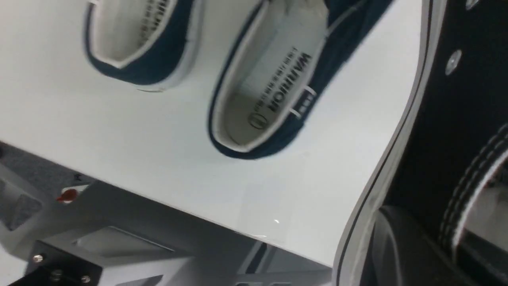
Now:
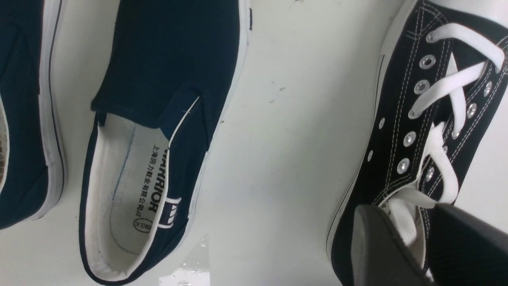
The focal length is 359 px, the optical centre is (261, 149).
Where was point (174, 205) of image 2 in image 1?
[309, 96]
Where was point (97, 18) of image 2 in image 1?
out of view
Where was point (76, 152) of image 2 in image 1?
[210, 39]
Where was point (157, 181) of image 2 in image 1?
[284, 81]
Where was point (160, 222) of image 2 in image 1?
[293, 108]
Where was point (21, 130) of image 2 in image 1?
out of view
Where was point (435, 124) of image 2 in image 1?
out of view
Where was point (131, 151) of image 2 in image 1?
[269, 46]
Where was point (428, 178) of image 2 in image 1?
out of view
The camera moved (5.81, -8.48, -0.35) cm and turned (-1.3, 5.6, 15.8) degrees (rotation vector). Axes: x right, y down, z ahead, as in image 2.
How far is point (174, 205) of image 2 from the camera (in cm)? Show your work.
In image 1: (309, 96)
Lens distortion: small
Without the rotation = (309, 96) rotated by (1.3, -5.6, -15.8) degrees = (257, 82)
Shift in y = 82 - 205 = -123 px
Pixels from centre = 82 - 149 = -67 px
Depth = (focal length * move down - pixels from centre * move ahead) / shift = (359 * (-8.48) - (-67) * (-0.35)) / (-123) = (-3044.32 - 23.45) / (-123) = -3067.77 / (-123) = 24.9 cm
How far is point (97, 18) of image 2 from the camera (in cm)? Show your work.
In image 1: out of view, so can't triangulate
Depth by eye ≈ 29.2 cm
